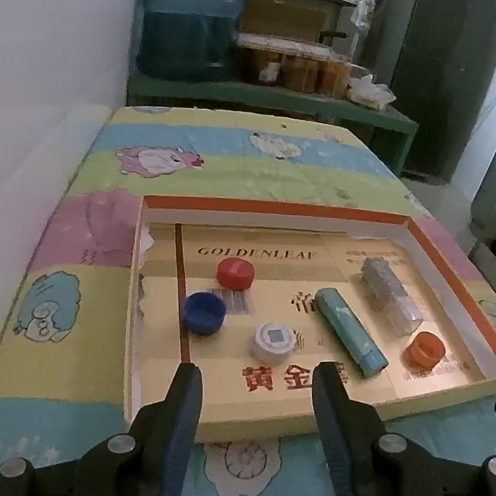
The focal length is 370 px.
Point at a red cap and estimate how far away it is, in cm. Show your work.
Pixel: (235, 272)
Edges: (216, 274), (255, 274)
Size in pixels = 255 − 216 = 39 px
True size ≈ 3.1 cm
Depth = focal length × true size ÷ size in pixels = 370 × 3.1 ÷ 39 = 29.4 cm
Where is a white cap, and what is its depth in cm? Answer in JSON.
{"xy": [273, 342], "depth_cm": 25.3}
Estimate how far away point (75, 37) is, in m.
0.325
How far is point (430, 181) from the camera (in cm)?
217.4
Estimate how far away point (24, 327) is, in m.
0.230
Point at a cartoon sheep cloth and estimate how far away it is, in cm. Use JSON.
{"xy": [239, 144], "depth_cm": 56.1}
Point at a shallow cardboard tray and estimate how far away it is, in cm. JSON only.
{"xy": [439, 299], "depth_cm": 34.9}
